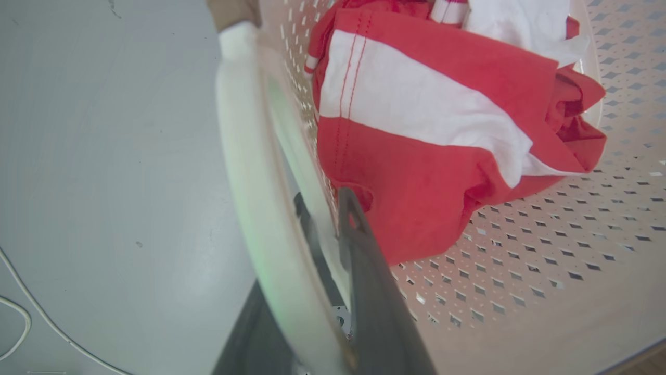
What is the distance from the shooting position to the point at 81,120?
0.406 m

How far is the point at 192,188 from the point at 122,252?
19.6 cm

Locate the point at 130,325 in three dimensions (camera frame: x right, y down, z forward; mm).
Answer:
(-329, 237, 398)

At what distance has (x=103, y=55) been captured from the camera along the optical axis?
388mm

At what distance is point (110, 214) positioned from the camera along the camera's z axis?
0.449m

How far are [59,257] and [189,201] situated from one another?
273 mm

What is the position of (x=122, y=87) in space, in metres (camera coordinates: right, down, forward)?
(-0.344, -0.152, 0.405)

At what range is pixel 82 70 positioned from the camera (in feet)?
1.274

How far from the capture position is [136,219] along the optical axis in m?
0.457

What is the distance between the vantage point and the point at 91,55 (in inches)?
15.16

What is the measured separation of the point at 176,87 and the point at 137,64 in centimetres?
6.8

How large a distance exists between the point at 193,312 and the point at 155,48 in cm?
42.6

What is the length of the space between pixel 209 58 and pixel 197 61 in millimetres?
21

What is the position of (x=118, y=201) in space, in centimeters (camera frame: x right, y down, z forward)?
(-38.5, 3.9, 44.6)

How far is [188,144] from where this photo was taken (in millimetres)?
438

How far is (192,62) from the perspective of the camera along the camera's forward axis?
1.354 feet

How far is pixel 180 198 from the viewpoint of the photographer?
1.491 ft

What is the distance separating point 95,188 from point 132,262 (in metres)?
0.147
